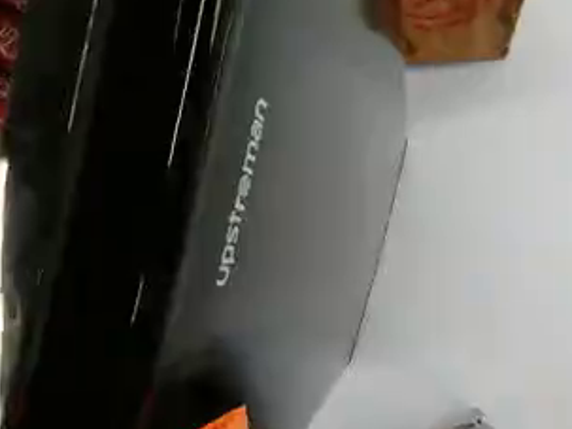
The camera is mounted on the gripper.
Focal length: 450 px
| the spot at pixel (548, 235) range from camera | 818 mm |
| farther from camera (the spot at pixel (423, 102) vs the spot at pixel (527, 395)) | the spot at pixel (423, 102) |
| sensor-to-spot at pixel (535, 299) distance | 803 mm |
